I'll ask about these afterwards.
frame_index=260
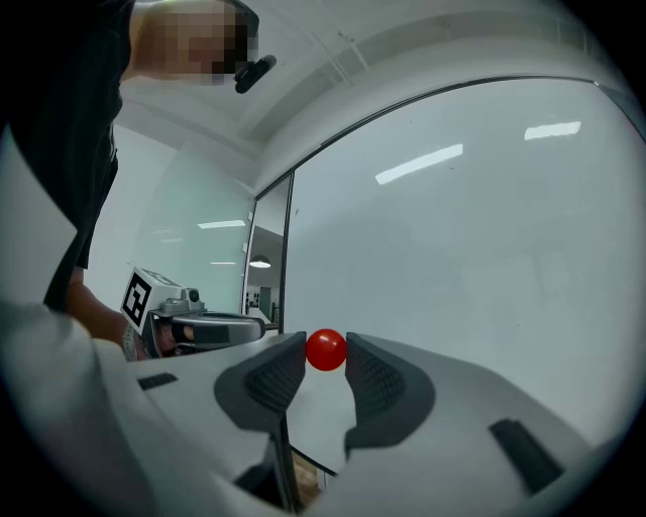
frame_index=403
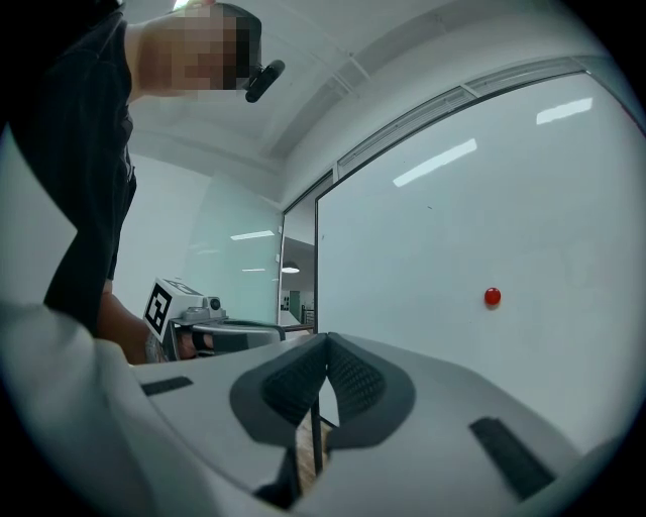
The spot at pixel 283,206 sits 1759mm from the camera.
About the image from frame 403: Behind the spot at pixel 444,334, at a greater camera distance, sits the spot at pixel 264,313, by 1140mm.
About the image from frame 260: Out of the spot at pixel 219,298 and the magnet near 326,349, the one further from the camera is the spot at pixel 219,298.
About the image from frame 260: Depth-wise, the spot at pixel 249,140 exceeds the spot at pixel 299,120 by 343mm.
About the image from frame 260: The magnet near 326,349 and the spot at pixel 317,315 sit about 214mm from each other.
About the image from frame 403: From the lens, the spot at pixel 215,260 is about 1113mm away.
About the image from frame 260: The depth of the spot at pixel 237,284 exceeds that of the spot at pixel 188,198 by 333mm.
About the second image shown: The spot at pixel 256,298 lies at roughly 1348mm from the camera.
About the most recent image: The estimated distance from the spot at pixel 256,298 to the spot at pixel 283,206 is 1097mm.
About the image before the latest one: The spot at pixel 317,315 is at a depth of 306mm.
